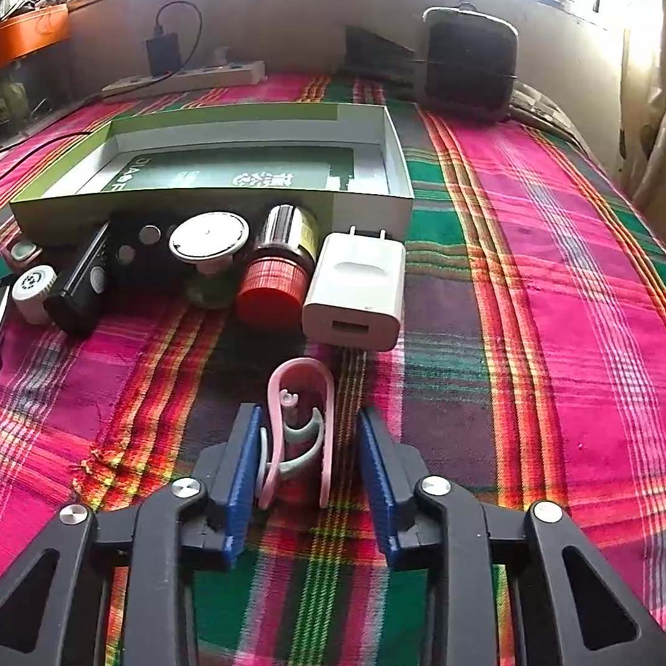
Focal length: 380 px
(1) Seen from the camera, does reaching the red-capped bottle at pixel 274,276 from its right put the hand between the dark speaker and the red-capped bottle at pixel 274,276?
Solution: yes
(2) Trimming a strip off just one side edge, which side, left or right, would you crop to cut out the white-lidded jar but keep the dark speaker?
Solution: left
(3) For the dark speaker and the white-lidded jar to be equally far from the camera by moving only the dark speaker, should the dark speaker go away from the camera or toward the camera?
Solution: toward the camera
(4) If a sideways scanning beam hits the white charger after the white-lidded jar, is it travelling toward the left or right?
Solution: right
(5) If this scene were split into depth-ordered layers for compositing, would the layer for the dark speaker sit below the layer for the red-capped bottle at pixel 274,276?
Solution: yes
